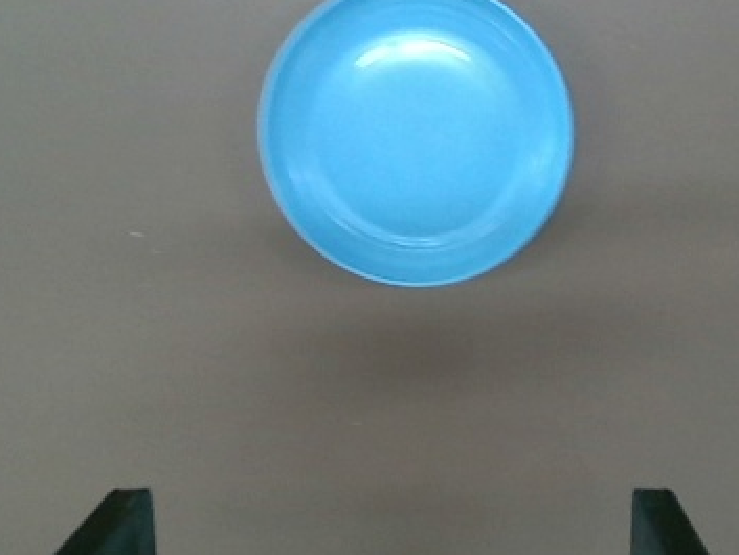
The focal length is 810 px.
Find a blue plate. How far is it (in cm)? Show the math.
Pixel: (413, 112)
Edge pixels: (260, 131), (572, 131)
Size in the image = 572 − 260 = 312 px
Physical size ≈ 19.9 cm
Distance from the camera = focal length × physical size ÷ size in the image = 810 × 19.9 ÷ 312 = 51.7 cm
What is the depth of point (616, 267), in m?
0.56
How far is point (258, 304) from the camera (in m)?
0.57
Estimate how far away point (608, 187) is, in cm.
54.7
